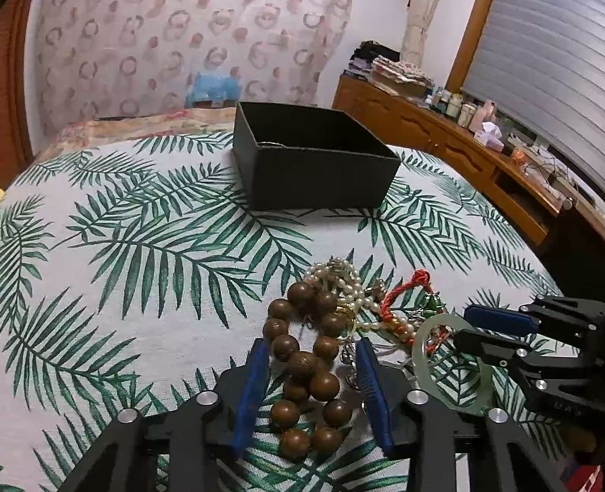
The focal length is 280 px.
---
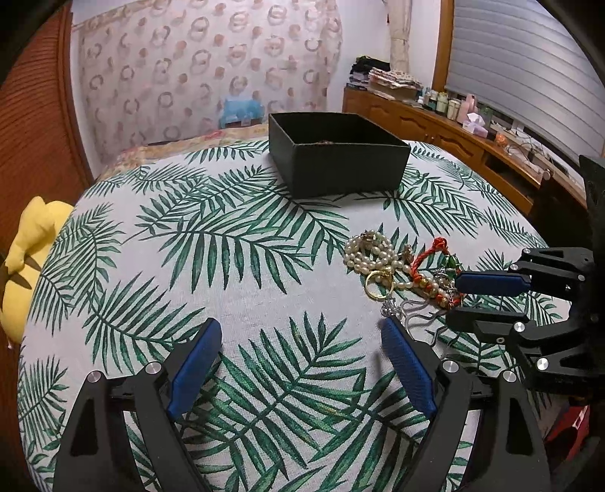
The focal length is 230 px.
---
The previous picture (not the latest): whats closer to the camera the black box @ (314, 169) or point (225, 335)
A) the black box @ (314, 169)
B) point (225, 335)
B
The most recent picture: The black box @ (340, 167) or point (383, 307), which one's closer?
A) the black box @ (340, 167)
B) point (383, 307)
B
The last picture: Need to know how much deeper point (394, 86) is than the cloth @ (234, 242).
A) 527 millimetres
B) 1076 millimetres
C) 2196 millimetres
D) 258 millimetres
B
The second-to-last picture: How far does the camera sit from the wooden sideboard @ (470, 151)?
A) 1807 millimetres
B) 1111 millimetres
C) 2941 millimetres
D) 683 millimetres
B
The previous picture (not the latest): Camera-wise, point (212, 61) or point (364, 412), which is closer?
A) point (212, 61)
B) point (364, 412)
B
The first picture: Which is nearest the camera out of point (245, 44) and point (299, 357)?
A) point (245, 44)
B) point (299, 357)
B
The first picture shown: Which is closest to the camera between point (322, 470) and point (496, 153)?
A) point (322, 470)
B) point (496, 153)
A
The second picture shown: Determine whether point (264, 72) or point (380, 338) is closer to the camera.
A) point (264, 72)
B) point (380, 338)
B
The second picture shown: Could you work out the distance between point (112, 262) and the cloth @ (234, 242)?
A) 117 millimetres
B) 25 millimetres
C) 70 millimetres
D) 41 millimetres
A
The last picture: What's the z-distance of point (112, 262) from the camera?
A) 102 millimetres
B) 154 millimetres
B
